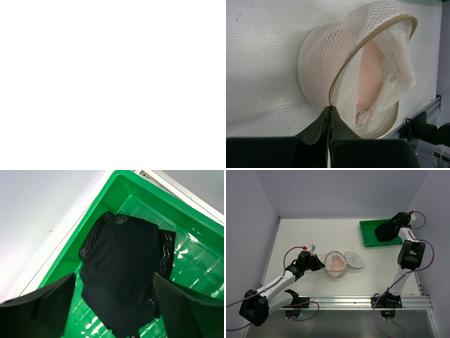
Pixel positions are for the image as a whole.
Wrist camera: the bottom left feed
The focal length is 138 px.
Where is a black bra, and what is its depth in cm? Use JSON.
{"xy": [122, 271], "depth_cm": 23.0}
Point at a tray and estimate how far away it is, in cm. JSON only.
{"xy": [115, 191], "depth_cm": 23.7}
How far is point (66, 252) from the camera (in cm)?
25.3
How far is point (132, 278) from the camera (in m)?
0.23
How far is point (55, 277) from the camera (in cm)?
27.6
